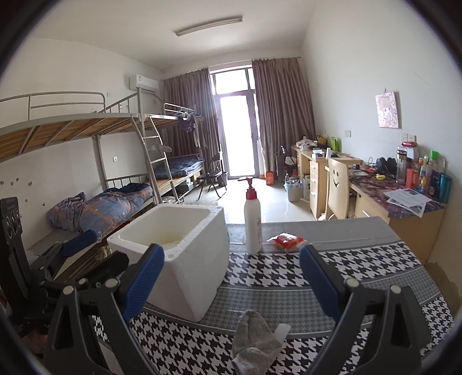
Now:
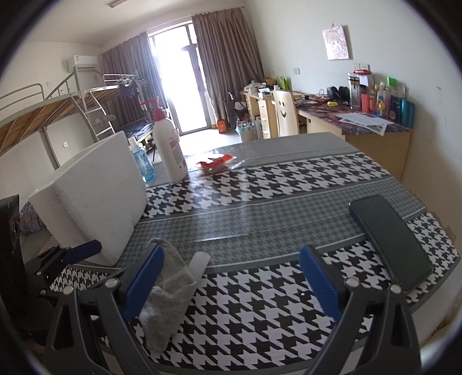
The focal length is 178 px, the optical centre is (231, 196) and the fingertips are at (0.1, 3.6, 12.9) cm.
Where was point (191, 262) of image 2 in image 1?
[276, 331]
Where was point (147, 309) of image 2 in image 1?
[242, 363]
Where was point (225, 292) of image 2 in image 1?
[299, 351]
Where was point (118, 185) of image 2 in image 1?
[213, 256]
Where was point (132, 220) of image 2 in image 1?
[217, 286]
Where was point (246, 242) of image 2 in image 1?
[315, 318]
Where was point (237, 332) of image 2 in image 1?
out of view
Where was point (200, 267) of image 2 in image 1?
[283, 335]
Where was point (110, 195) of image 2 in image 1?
[207, 265]
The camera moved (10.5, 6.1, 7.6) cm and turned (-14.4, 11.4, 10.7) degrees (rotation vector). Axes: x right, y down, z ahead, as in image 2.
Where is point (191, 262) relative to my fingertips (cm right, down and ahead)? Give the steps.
In image 1: (276, 331)
Lens distortion: too large to triangulate
Depth by eye: about 20.4 cm
Right of the camera: about -4.9 cm
Down from the camera: about 8.2 cm
From the fingertips = (right, down, depth) - fingertips = (-4.9, 8.2, 20.4) - (0.1, 3.6, 12.9) = (-5.0, 4.6, 7.5) cm
Between the fingers? no
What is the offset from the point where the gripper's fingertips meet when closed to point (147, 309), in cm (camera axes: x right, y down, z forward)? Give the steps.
In image 1: (242, 363)
Lens distortion: too large to triangulate
Depth by eye: about 14.2 cm
Right of the camera: about -8.8 cm
Down from the camera: about 11.8 cm
From the fingertips = (right, down, depth) - fingertips = (-8.8, 11.8, 14.2) - (0.1, 3.6, 12.9) = (-8.9, 8.2, 1.3) cm
Between the fingers? no
